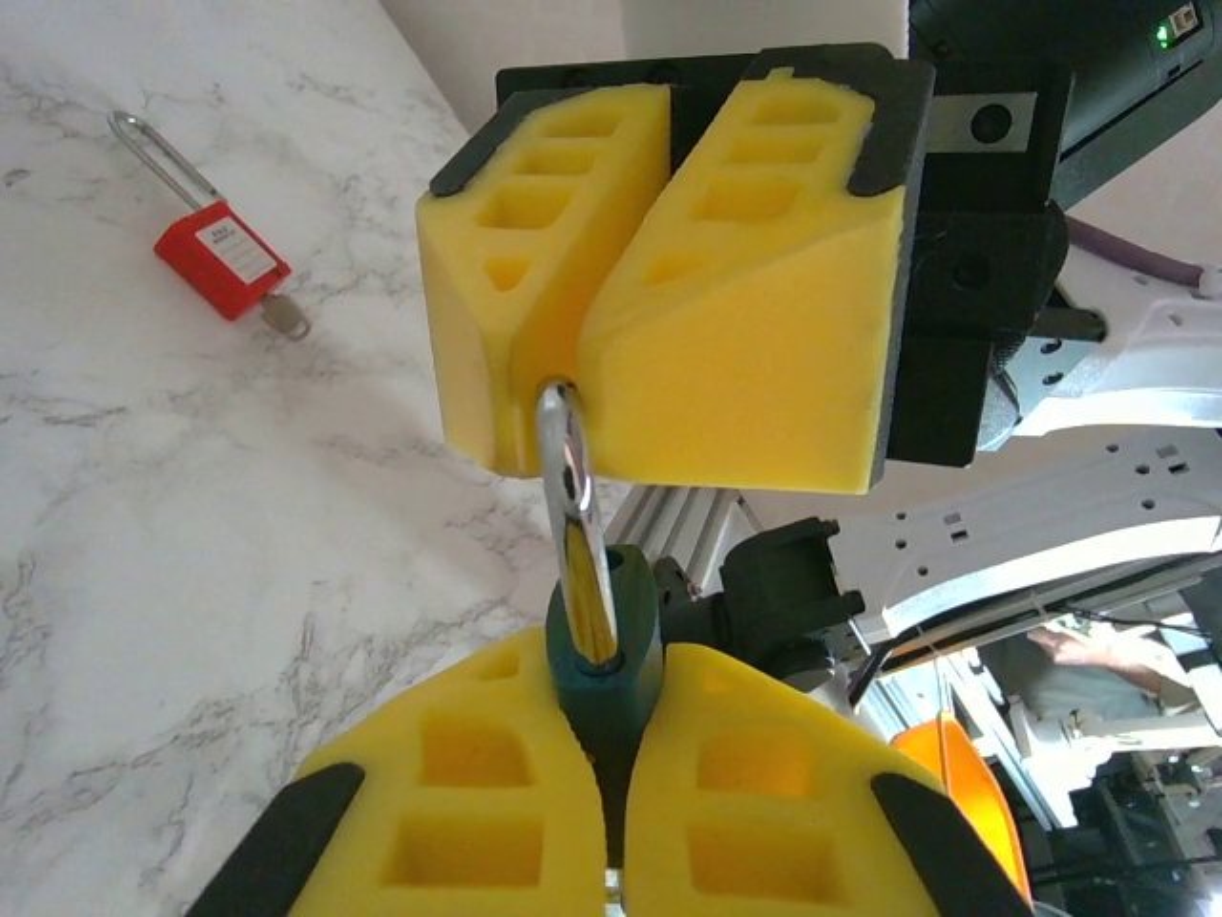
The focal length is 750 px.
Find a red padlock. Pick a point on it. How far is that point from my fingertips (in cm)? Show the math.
Where the fingertips would meet: at (616, 688), depth: about 9.5 cm
Red padlock: at (210, 247), depth: about 33.6 cm
Ahead = object depth - fingertip depth = 33.6 - 9.5 = 24.1 cm
Right of the fingertips: about -18.1 cm
Down from the fingertips: about -12.4 cm
Total distance = sqrt(ahead^2 + right^2 + down^2) = sqrt(24.1^2 + (-18.1)^2 + (-12.4)^2) = 32.6 cm
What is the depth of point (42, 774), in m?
0.22
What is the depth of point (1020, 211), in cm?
12.4
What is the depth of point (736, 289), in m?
0.07
